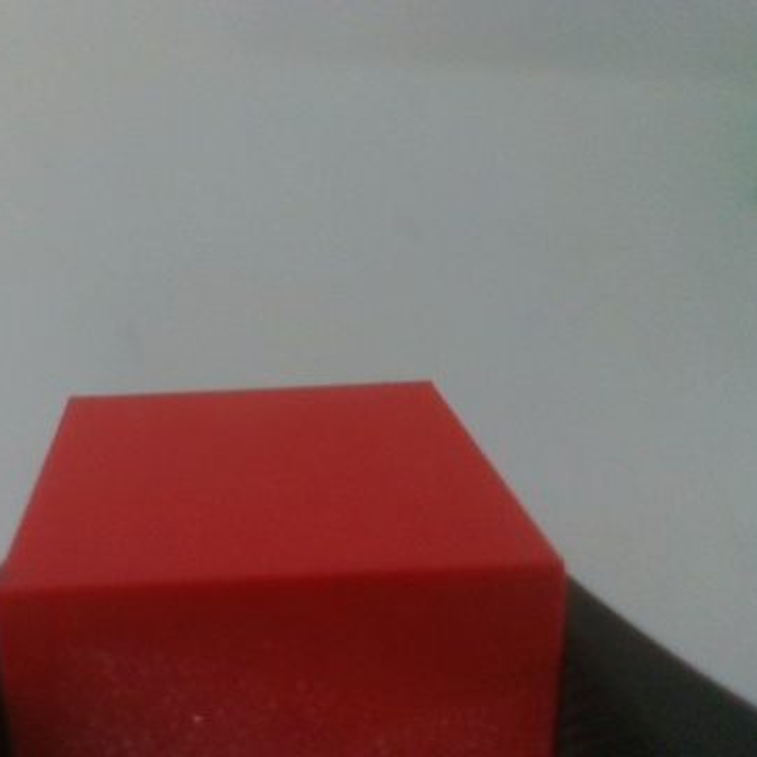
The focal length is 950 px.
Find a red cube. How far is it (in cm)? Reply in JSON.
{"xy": [280, 581], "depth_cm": 8.5}
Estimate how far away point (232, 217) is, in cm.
22.9
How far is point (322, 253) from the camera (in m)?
0.231
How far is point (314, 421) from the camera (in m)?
0.129
